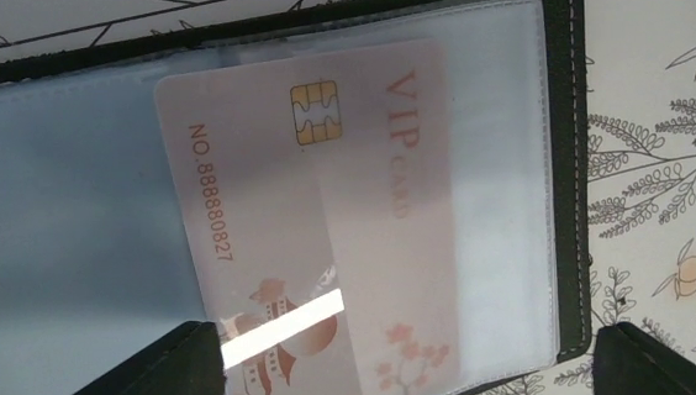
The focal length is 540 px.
The range from the camera to point (430, 254) is 122 mm.
Looking through the camera, point (396, 101) is about 107 mm away.
Point (312, 72) appears at a camera distance of 101 mm.
The depth at point (226, 295) is 111 mm.
